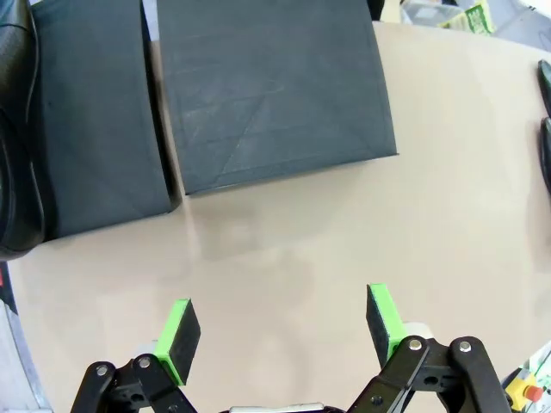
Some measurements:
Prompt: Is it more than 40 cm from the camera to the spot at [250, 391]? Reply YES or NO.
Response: NO

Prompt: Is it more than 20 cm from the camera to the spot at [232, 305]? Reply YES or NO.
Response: YES

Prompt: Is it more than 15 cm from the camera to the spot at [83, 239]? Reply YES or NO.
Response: YES

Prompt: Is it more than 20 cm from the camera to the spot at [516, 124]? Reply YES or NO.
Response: YES

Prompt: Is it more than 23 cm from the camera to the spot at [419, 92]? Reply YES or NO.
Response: YES

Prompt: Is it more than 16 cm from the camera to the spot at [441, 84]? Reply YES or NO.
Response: YES

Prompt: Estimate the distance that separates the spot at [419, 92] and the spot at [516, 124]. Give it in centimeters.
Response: Approx. 22.0 cm

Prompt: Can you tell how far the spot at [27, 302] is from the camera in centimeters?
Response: Approx. 28.4 cm

